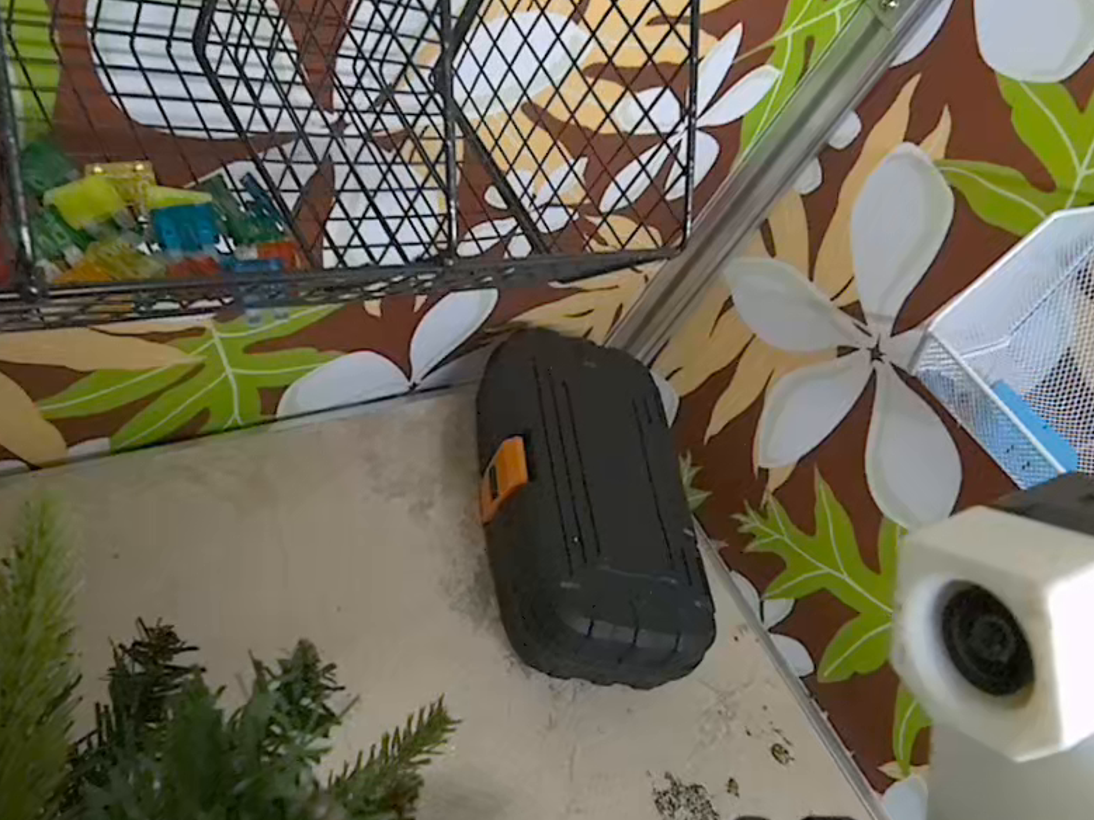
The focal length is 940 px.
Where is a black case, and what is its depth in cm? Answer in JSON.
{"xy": [597, 563], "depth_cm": 60.4}
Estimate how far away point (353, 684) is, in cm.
54.8
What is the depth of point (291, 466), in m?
0.608
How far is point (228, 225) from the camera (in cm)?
30.3
